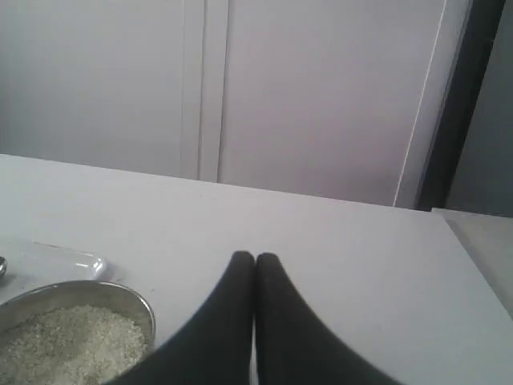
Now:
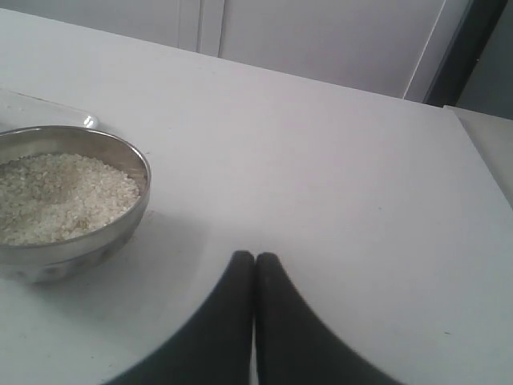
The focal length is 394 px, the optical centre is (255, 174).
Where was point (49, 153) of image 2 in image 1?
[62, 307]
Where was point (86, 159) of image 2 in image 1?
[96, 309]
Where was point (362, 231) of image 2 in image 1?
[365, 355]
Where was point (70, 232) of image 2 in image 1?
out of view
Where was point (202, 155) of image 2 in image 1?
[204, 286]
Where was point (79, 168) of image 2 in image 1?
[90, 319]
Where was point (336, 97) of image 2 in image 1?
[327, 211]
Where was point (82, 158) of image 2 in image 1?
[92, 309]
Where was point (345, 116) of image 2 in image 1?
[338, 230]
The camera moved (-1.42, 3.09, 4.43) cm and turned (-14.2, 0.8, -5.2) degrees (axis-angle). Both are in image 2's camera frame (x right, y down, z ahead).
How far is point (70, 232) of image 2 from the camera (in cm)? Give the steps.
Match in image 1: out of view, so can't triangulate
Depth ≈ 28.9 cm
